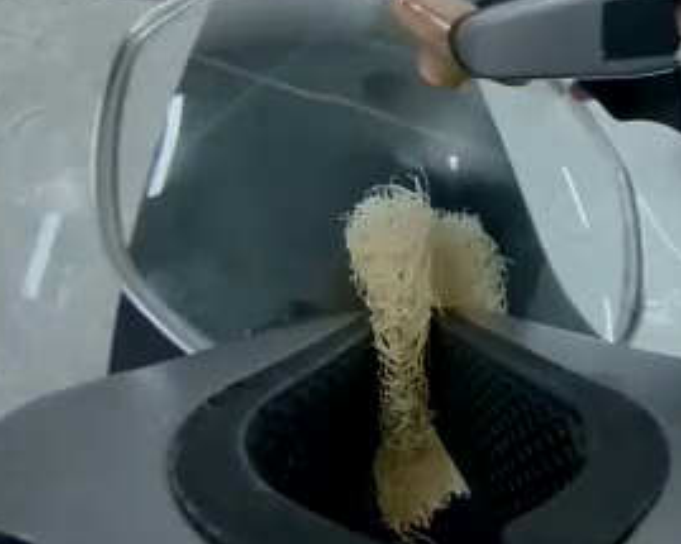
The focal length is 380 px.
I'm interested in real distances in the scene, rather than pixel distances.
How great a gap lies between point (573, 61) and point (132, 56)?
191 mm

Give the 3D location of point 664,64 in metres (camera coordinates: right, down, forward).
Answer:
(0.098, -0.055, 0.079)

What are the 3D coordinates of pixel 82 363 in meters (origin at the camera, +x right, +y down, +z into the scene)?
(-0.511, 0.210, 0.760)

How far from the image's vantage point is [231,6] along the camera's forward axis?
184 mm

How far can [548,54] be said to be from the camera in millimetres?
98

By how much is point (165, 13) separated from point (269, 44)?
0.060 metres

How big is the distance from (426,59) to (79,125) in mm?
1103

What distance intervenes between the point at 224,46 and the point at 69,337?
813 millimetres

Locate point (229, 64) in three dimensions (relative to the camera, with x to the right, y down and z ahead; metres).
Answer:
(-0.059, -0.099, 0.172)

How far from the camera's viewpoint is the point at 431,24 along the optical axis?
0.407 feet

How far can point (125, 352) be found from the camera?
0.146 metres

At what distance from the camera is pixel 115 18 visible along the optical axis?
3.457 ft

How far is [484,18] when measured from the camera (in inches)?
4.08

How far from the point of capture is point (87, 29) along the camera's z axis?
1007 millimetres

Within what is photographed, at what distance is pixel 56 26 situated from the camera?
979mm

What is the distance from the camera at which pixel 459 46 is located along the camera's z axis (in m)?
0.117
